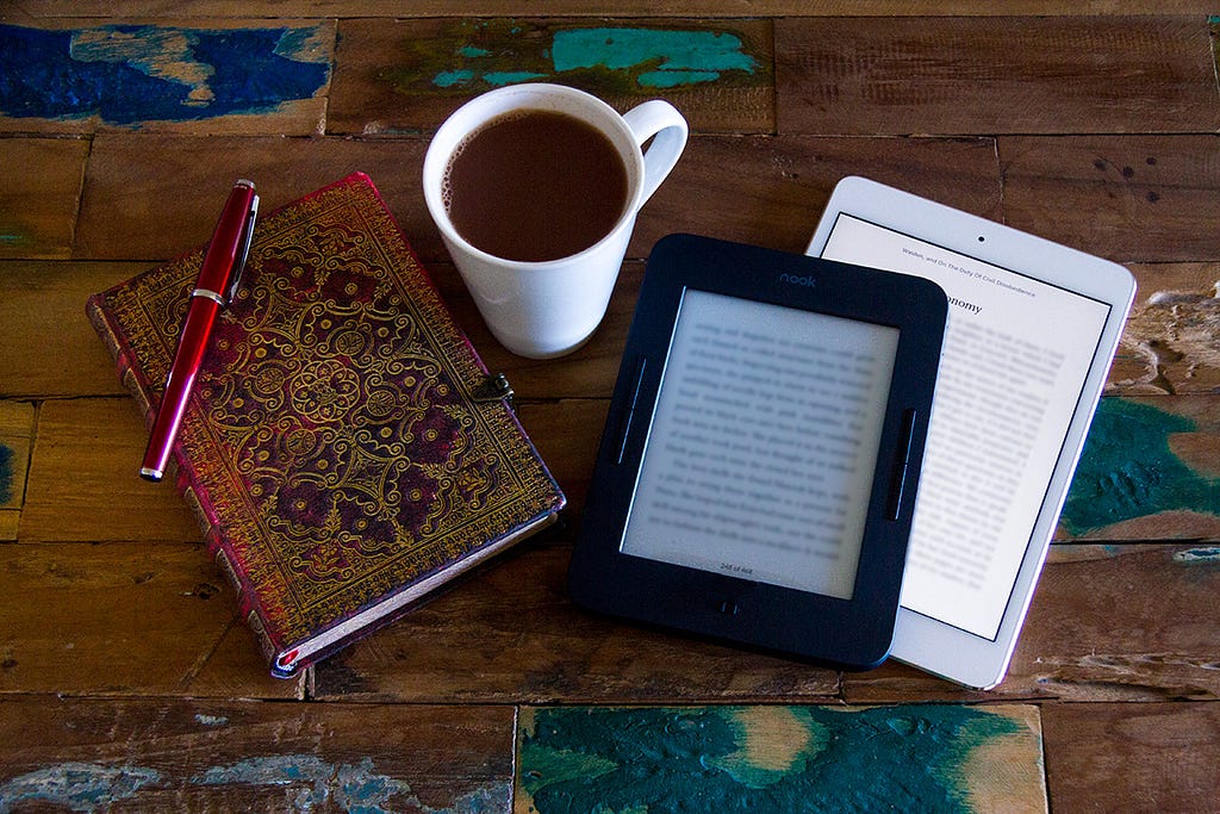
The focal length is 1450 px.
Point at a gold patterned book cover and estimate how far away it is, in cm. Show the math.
Pixel: (332, 426)
Edges: (255, 228), (416, 602)
Span in pixels = sqrt((416 - 255)^2 + (602 - 228)^2) = 407 px
True span ≈ 16.9 cm
Depth = focal length * true span / span in pixels = 1450 * 16.9 / 407 = 60.2 cm
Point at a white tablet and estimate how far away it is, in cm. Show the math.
Pixel: (987, 411)
Edges: (979, 217), (991, 685)
Span in pixels = sqrt((991 - 979)^2 + (685 - 217)^2) = 468 px
True span ≈ 20.6 cm
Depth = focal length * true span / span in pixels = 1450 * 20.6 / 468 = 63.8 cm
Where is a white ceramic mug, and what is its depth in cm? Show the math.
Pixel: (579, 275)
Edges: (506, 347), (597, 98)
Span in pixels = sqrt((597 - 506)^2 + (347 - 98)^2) = 265 px
True span ≈ 10.6 cm
Depth = focal length * true span / span in pixels = 1450 * 10.6 / 265 = 58.0 cm
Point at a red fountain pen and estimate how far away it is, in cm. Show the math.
Pixel: (201, 318)
Edges: (148, 479), (250, 182)
Span in pixels = sqrt((250 - 148)^2 + (479 - 182)^2) = 314 px
True span ≈ 13.1 cm
Depth = focal length * true span / span in pixels = 1450 * 13.1 / 314 = 60.5 cm
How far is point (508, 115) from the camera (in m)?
0.593
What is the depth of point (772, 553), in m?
0.590
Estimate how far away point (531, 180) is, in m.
0.588
